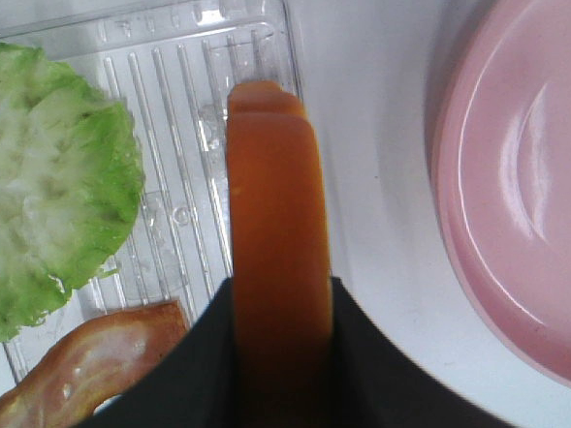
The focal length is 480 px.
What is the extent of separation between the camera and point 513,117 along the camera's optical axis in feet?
0.677

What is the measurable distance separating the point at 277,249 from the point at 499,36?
159 mm

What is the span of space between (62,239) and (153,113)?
0.225 ft

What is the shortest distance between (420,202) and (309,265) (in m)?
0.153

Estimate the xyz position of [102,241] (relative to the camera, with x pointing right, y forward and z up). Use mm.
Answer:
(-84, 221, -13)

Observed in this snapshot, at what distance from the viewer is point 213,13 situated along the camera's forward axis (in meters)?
0.203

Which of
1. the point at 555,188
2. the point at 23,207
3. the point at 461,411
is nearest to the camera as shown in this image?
the point at 461,411

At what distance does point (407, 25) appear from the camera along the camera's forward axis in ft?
0.667

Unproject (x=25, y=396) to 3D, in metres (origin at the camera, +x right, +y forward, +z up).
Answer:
(-0.104, 0.196, -0.073)

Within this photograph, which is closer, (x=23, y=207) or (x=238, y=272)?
(x=238, y=272)

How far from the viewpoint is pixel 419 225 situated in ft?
0.745

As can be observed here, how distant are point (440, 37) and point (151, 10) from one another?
0.411 feet

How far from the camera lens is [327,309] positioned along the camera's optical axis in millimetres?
86

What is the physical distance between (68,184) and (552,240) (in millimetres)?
217

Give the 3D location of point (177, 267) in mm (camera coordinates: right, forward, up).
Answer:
(-52, 234, -26)

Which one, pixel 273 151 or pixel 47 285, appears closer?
pixel 273 151

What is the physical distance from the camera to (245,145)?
86 mm

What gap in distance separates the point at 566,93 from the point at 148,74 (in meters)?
0.181

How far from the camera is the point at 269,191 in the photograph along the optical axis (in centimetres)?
8.3

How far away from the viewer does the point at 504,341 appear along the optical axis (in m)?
0.224

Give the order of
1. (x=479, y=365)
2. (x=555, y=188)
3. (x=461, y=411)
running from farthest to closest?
(x=479, y=365)
(x=555, y=188)
(x=461, y=411)

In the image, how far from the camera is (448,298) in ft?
0.777

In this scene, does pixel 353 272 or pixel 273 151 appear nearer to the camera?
pixel 273 151
